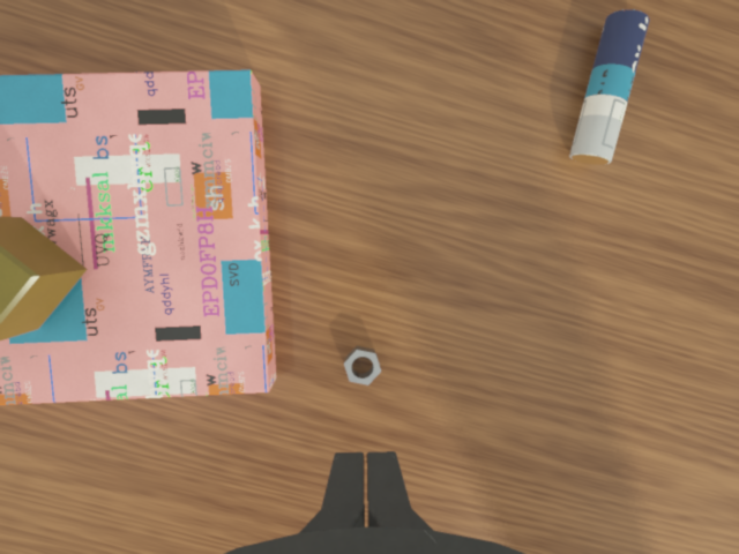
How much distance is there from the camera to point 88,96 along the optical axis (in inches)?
7.69

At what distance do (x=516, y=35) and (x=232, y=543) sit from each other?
289 millimetres

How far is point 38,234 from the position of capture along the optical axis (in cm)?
19.5

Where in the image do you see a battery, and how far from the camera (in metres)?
(610, 87), 0.209 metres

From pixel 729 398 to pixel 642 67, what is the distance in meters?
0.175

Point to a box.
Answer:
(142, 233)

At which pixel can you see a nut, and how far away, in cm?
[361, 376], 22.9 cm

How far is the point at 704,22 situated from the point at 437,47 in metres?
0.131

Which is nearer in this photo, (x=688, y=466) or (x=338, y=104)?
(x=338, y=104)

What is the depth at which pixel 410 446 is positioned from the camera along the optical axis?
24.0 centimetres

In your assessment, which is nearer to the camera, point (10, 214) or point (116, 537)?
point (10, 214)

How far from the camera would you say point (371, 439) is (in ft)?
0.782

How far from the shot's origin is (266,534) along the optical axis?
0.241 m

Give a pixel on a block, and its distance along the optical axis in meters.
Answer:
(31, 277), 0.168 meters

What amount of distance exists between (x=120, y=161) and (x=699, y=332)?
289 mm

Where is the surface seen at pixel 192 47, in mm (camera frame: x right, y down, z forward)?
(-82, -106, 217)

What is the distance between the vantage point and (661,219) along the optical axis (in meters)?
0.234

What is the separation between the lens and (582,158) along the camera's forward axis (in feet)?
0.727

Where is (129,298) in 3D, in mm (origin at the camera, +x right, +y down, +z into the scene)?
(-104, 9, 204)

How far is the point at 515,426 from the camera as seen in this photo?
9.49 inches

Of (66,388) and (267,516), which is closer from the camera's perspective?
(66,388)
